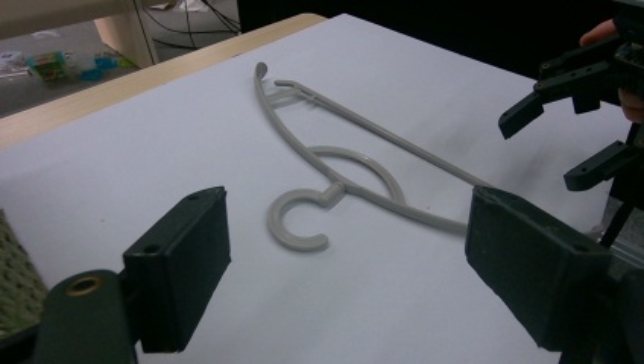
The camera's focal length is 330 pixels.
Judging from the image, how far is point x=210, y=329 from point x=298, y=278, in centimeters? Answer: 7.2 cm
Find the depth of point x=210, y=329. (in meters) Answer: 0.227 m
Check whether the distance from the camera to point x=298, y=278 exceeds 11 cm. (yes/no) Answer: Yes
